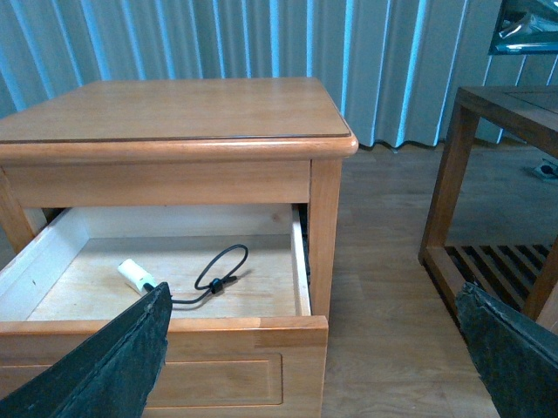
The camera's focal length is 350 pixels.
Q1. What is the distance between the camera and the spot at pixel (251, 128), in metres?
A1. 0.428 metres

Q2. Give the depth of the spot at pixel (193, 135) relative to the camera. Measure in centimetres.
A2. 40.8 centimetres

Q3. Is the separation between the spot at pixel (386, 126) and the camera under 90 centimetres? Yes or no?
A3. no

